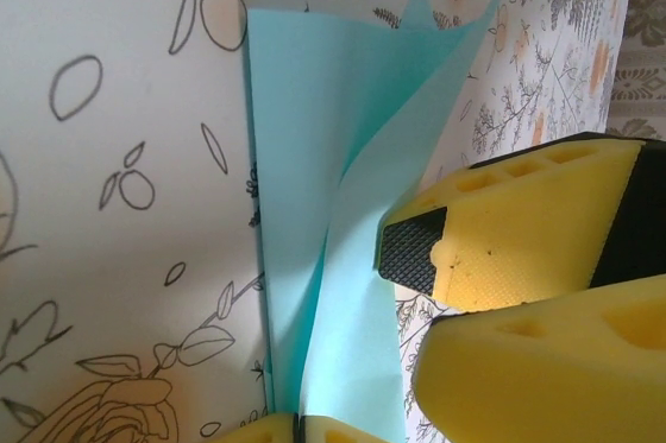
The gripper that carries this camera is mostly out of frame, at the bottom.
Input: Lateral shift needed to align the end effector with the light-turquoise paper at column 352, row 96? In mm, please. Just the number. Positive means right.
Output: +11
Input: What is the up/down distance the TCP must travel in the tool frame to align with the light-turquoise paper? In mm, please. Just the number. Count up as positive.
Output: +63
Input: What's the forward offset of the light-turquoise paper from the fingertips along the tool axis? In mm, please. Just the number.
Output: 28
